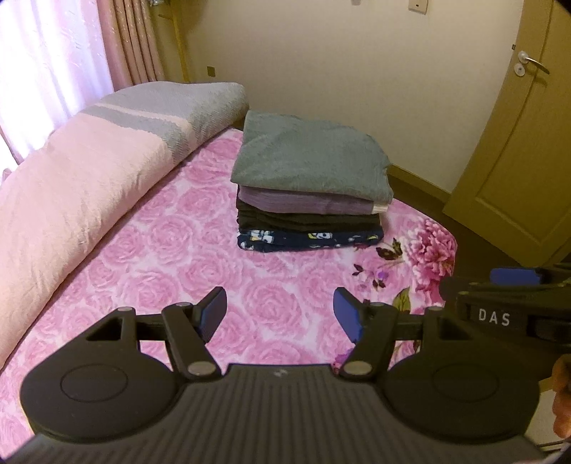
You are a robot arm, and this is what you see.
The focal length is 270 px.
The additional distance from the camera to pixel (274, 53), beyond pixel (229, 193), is 0.76 m.
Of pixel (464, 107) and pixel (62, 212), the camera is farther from pixel (464, 107).
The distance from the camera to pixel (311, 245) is 0.60 m.
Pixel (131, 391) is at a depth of 0.05 m.
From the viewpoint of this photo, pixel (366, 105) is 1.41 m away.
